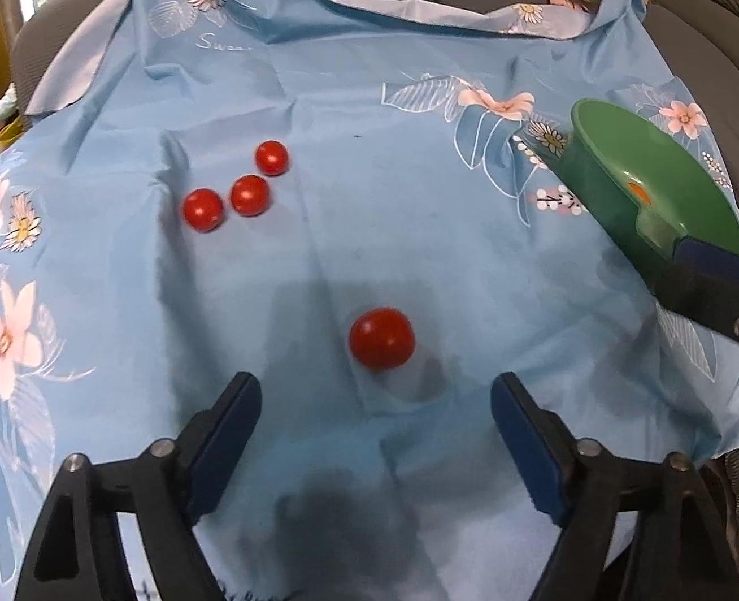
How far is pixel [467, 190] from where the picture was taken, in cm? 25.4 cm
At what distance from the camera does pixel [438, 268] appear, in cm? 21.2 cm
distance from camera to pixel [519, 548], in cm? 12.0 cm
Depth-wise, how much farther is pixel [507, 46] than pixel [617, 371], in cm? 29.2 cm
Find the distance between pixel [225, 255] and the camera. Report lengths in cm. 20.2 cm
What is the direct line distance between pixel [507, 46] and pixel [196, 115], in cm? 54.6 cm
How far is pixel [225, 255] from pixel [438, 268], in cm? 13.3 cm
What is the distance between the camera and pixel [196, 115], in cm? 23.6 cm
